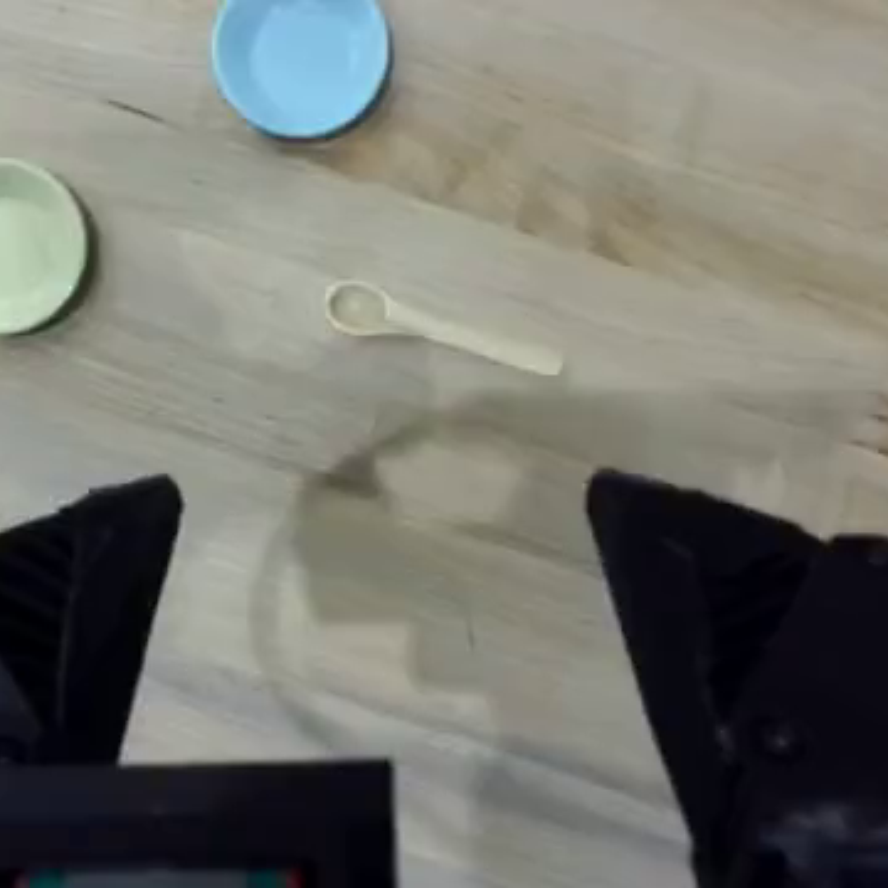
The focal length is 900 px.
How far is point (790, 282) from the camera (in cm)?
40.3
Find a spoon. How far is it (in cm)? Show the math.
Location: (368, 312)
Endpoints: (327, 302), (547, 347)
Size in the image = sqrt((547 - 327)**2 + (347 - 302)**2) = 225 px
Real size ~ 10.1 cm
Distance from the camera = focal length * real size / size in the image = 900 * 10.1 / 225 = 40.4 cm
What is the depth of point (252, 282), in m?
0.412
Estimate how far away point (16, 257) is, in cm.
41.2
